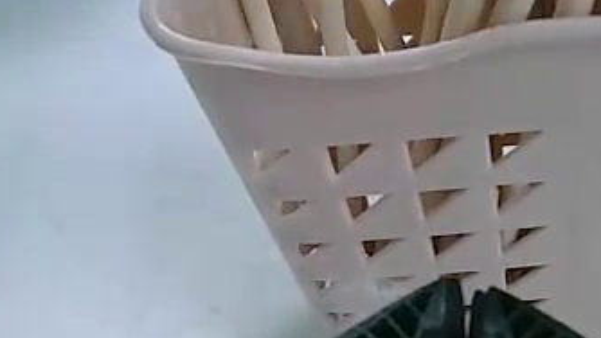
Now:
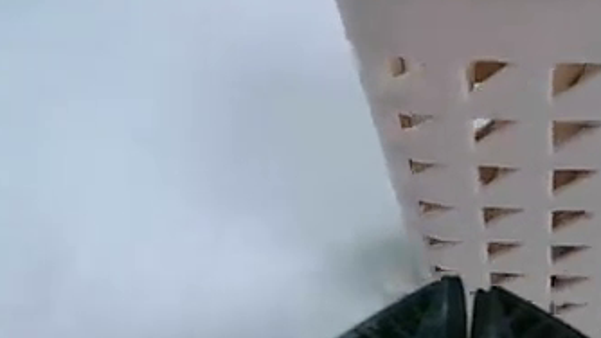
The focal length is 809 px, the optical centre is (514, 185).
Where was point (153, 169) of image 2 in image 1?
[58, 264]
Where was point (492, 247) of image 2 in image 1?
hidden
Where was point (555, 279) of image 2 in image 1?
hidden
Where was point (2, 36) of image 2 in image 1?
out of view
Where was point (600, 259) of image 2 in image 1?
hidden
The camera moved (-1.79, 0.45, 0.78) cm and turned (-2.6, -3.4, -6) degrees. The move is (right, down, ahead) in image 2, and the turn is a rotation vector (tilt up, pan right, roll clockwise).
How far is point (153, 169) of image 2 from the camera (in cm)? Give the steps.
Same point in image 1: (58, 264)
Lens distortion: small
Without the rotation = (58, 264) rotated by (2.6, 3.4, 6) degrees = (116, 181)
Shift in x = 116 - 153 = -37 px
Pixels from centre = 116 - 514 = -398 px
Depth = (focal length * move right - pixels from centre * move ahead) / shift = (809 * (-1.79) - (-398) * 0.78) / (-37) = (-1448.11 - (-310.44)) / (-37) = -1137.67 / (-37) = 30.7 cm
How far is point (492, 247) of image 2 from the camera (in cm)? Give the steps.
Same point in image 1: hidden, so can't triangulate
Depth by eye ~ 20.4 cm
